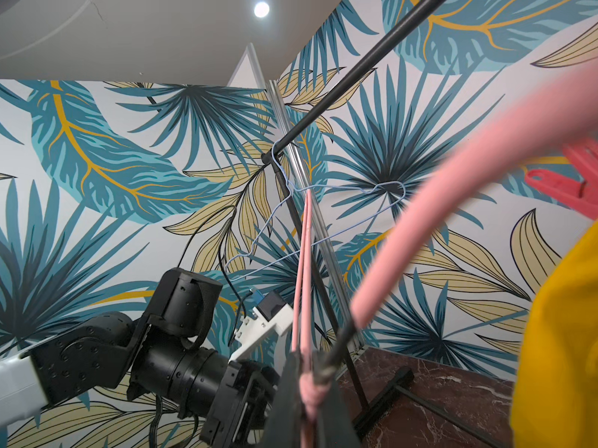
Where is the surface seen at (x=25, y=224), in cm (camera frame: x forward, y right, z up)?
(51.7, -54.5, -0.1)

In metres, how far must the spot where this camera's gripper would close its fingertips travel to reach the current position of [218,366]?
0.231

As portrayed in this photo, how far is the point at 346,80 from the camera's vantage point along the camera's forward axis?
12.81 inches

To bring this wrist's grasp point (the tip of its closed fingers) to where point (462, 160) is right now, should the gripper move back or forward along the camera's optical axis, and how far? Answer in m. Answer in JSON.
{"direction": "back", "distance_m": 0.052}

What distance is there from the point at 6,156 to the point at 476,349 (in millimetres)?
1104

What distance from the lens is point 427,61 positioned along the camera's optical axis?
1.763ft

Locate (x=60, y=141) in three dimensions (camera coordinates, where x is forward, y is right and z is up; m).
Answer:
(0.565, -0.525, 0.170)

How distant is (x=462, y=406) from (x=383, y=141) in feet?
1.957

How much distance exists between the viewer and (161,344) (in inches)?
11.37

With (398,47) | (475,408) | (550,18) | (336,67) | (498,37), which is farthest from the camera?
(336,67)

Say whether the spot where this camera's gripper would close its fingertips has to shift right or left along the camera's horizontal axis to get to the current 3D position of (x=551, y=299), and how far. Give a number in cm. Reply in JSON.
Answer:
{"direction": "right", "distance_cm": 8.9}

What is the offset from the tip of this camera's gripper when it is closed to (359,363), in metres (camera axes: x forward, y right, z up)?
(0.699, 0.189, -0.362)

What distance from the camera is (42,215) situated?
532 millimetres

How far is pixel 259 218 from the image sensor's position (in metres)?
0.805

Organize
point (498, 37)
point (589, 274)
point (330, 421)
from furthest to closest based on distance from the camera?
point (498, 37) > point (589, 274) > point (330, 421)

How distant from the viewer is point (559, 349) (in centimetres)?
8.4

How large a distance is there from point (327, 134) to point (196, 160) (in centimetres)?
40.4

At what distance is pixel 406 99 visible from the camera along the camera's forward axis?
59.0 centimetres

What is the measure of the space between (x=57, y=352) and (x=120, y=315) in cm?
7.4

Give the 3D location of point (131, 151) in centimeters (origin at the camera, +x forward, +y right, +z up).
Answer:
(63.5, -41.6, 16.9)

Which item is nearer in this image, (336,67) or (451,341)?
(451,341)

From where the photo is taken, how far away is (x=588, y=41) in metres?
0.367

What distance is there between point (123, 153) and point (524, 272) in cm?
92.9

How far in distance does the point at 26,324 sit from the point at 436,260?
888 mm

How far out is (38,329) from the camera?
50.6 centimetres

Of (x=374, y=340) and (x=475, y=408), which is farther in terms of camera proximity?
(x=374, y=340)

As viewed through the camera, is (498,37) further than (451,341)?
No
